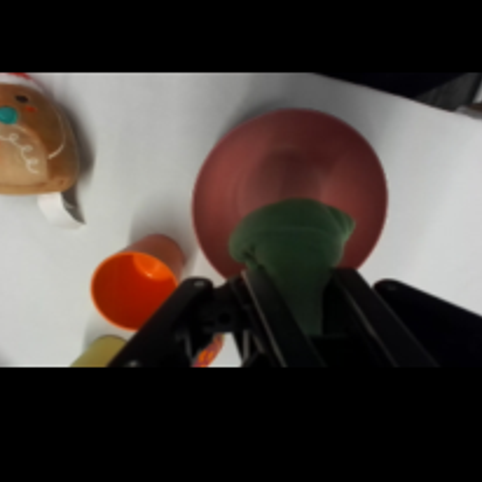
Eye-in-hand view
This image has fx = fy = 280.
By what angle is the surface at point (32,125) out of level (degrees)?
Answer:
47°.
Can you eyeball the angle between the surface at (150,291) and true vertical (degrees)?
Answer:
13°.
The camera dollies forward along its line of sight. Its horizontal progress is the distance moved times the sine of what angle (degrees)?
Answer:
18°.
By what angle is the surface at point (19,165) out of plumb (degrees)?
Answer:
65°.
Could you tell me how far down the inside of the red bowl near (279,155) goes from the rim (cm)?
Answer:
6cm.
